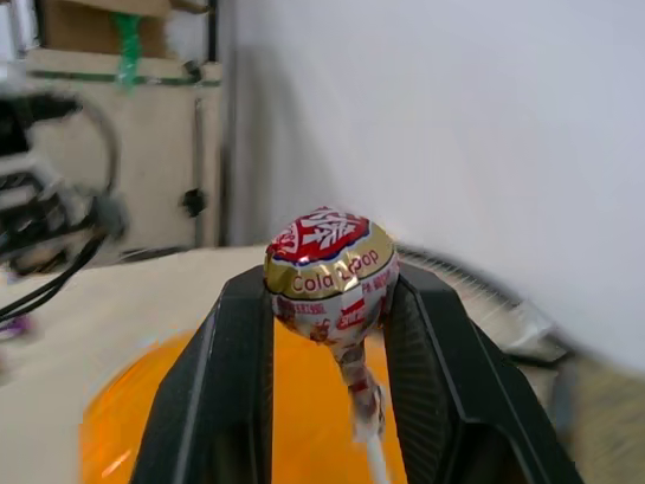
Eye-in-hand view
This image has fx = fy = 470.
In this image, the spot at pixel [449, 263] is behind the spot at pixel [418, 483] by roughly 67.6 cm.
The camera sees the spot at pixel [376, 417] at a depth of 10.3 cm.
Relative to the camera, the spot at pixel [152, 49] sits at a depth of 97.0 cm.
